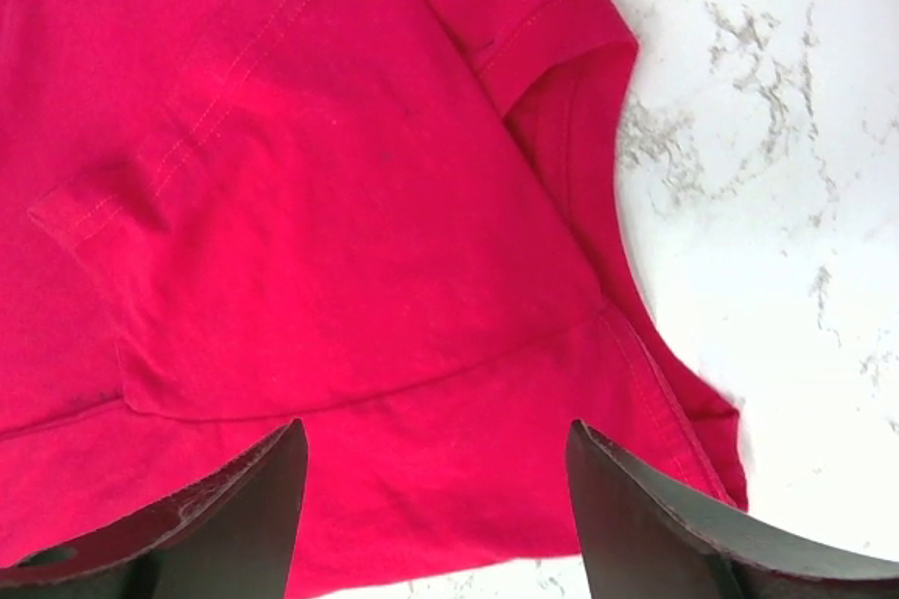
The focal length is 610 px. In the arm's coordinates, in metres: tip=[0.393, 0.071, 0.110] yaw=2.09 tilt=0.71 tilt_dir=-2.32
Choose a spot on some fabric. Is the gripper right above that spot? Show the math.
Fabric: pixel (246, 207)
Where the gripper would land: (496, 364)
Offset right in the picture ≈ -0.103 m
Offset up in the picture ≈ 0.062 m
Picture right, in the arm's axes = (cos(yaw), sin(yaw)) = (cos(2.09), sin(2.09)) = (-0.496, 0.868)
Picture up, in the arm's axes = (-sin(yaw), cos(yaw)) = (-0.868, -0.496)
Move = offset right · picture right + offset up · picture up = -0.103 · (-0.496, 0.868) + 0.062 · (-0.868, -0.496) = (-0.003, -0.120) m
Goal = tip + move = (0.393, 0.071) + (-0.003, -0.120) = (0.390, -0.049) m
Length of the move = √((-0.003)² + (-0.120)²) = 0.120 m
Lined up (within 0.02 m)? 0.120 ≥ 0.02, so no
